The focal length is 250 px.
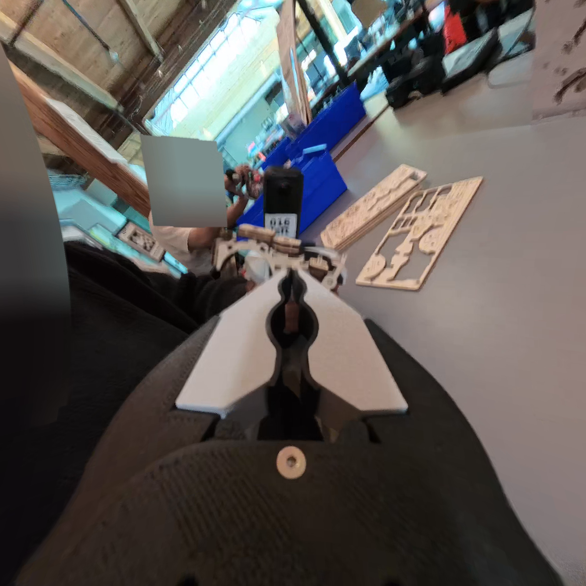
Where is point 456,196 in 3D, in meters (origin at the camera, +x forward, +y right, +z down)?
(0.295, 0.196, -0.116)

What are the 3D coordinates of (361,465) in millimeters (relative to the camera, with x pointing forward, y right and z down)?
(49, 14, 35)

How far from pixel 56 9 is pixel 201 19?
267.7 cm

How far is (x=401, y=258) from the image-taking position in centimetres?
29.3

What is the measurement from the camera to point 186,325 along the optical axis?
1.173 ft

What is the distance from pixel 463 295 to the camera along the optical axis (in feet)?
0.70

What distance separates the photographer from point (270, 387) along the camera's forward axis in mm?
70

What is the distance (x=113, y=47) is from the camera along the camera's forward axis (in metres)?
3.89

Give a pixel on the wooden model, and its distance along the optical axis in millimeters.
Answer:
(279, 253), 165 millimeters

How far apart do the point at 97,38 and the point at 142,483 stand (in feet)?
18.42

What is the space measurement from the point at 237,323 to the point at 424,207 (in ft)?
1.09

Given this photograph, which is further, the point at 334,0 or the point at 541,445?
the point at 334,0

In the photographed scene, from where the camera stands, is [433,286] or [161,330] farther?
[161,330]

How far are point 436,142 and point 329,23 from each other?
21.271ft

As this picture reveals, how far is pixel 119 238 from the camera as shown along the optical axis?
1541mm

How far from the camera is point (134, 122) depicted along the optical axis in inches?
195.41

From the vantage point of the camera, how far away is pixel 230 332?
0.288ft

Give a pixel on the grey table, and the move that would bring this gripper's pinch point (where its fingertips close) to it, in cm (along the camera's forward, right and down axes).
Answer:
(475,349), offset (2.8, 13.4, 5.6)

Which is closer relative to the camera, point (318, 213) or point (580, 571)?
point (580, 571)
